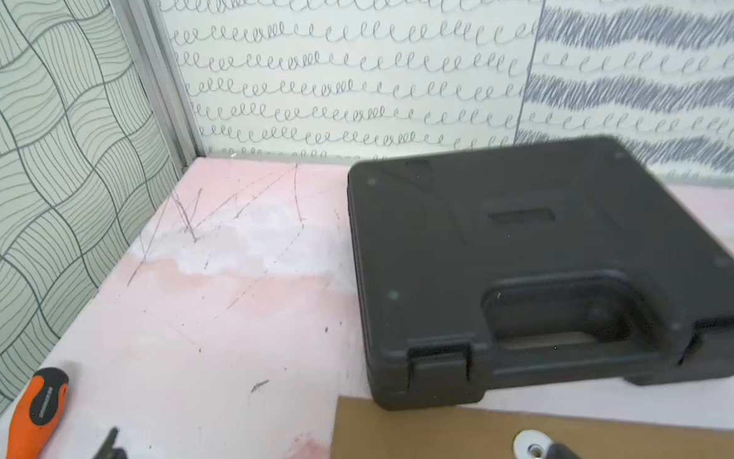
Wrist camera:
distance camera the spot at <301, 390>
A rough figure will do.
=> 28 cm.
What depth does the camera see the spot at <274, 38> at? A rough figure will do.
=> 43 cm.
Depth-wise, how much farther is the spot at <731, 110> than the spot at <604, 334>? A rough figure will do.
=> 13 cm.
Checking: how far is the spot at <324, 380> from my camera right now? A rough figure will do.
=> 29 cm.
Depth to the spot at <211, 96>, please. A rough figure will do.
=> 49 cm.
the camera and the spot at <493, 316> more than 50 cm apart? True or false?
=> False.
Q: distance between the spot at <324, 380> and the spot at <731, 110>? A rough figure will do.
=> 43 cm.
